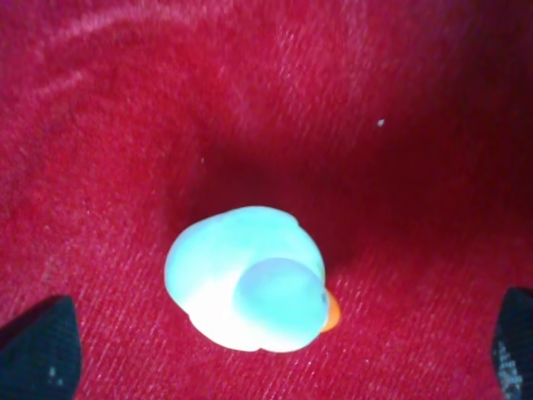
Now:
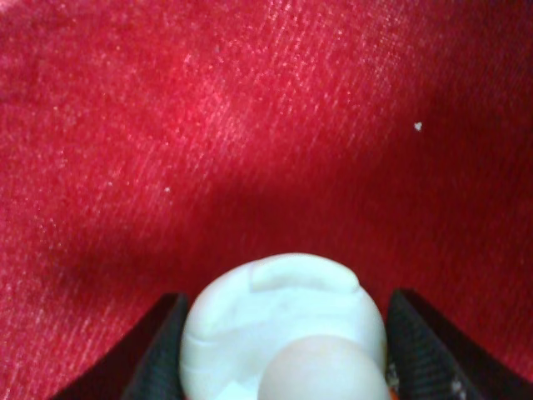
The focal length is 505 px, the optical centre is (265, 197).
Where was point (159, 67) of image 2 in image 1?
[202, 75]
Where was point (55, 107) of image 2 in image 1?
[128, 98]
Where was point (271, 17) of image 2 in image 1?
[280, 44]
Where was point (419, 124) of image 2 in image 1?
[381, 121]
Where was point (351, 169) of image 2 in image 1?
[333, 152]
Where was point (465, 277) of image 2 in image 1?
[412, 234]
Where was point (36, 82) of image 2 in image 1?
[115, 80]
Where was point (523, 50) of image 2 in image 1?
[455, 72]
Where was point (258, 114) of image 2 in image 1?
[268, 110]
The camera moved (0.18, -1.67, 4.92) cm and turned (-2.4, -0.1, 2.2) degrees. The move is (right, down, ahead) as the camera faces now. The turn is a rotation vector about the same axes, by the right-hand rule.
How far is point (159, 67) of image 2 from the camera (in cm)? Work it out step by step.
Same point in image 1: (202, 75)
Lens distortion: small
Corrected for the turn = (202, 75) rotated by (2.4, 0.1, -2.2) degrees = (197, 55)
Shift in x = 197 - 159 = 38 px
Pixels from centre = 197 - 265 = -68 px
Depth = (focal length · move right - pixels from centre · move ahead) / shift = (505 · 0.18 - (-68) · 4.92) / 38 = (90.9 - (-334.56)) / 38 = 425.46 / 38 = 11.2 cm
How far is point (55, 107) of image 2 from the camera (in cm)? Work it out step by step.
Same point in image 1: (128, 98)
Lens distortion: small
Corrected for the turn = (128, 98) rotated by (2.4, 0.1, -2.2) degrees = (124, 81)
Shift in x = 124 - 55 = 69 px
Pixels from centre = 124 - 265 = -141 px
Depth = (focal length · move right - pixels from centre · move ahead) / shift = (505 · 0.18 - (-141) · 4.92) / 69 = (90.9 - (-693.72)) / 69 = 784.62 / 69 = 11.4 cm
